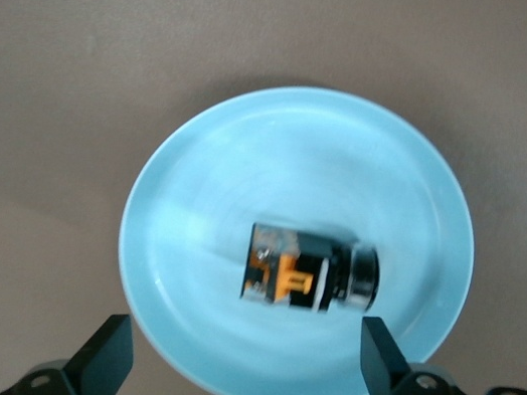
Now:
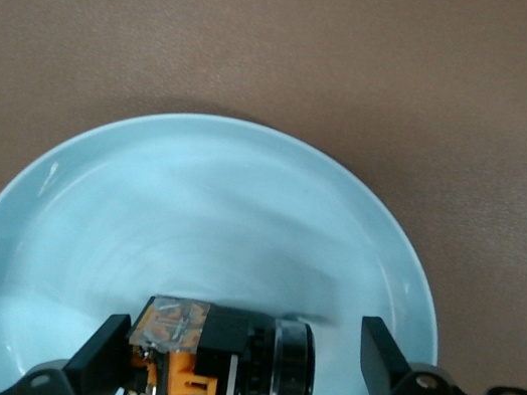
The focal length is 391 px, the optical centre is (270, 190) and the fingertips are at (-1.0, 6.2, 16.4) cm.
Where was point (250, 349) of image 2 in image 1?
[336, 255]
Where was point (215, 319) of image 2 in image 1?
[305, 238]
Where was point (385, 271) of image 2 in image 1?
[435, 206]
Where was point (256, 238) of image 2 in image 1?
[333, 179]
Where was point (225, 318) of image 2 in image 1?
[312, 239]
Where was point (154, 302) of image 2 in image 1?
[256, 227]
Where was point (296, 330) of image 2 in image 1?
[365, 250]
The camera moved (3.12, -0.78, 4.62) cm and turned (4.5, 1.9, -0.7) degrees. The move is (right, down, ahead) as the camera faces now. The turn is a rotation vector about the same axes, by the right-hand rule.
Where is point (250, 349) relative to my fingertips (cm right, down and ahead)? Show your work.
Match in image 1: (336, 255)
Lens distortion: small
With the camera's turn undone = (336, 255) rotated by (-4.5, -1.9, 0.7) degrees = (323, 287)
Disparity in x = 323 − 250 = 73 px
Pixels from centre = 323 − 270 = 53 px
Depth = (focal length × move right − pixels from centre × move ahead) / disparity = (391 × 3.12 − 53 × 4.62) / 73 = (1219.92 − 244.86) / 73 = 975.06 / 73 = 13.4 cm
Right of the camera = (x − centre x) × depth / focal length = (250 − 270) × 13.4 / 391 = -0.7 cm
Down from the camera = (y − centre y) × depth / focal length = (349 − 190) × 13.4 / 391 = 5.4 cm
Offset = (right, down, depth) − fingertips = (-0.7, 5.4, 13.4) − (-1.0, 6.2, 16.4) = (0.3, -0.8, -3.0) cm
Would closing now pinch that exact spot? maybe
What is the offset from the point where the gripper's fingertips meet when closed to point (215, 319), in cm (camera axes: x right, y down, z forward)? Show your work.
Match in image 1: (305, 238)
Lens distortion: small
With the camera's turn undone = (305, 238) rotated by (-4.5, -1.9, 0.7) degrees = (292, 270)
Disparity in x = 292 − 215 = 77 px
Pixels from centre = 292 − 270 = 22 px
Depth = (focal length × move right − pixels from centre × move ahead) / disparity = (391 × 3.12 − 22 × 4.62) / 77 = (1219.92 − 101.64) / 77 = 1118.28 / 77 = 14.5 cm
Right of the camera = (x − centre x) × depth / focal length = (215 − 270) × 14.5 / 391 = -2.0 cm
Down from the camera = (y − centre y) × depth / focal length = (319 − 190) × 14.5 / 391 = 4.8 cm
Offset = (right, down, depth) − fingertips = (-2.0, 4.8, 14.5) − (-1.0, 6.2, 16.4) = (-1.0, -1.4, -1.9) cm
Would closing now pinch that exact spot? maybe
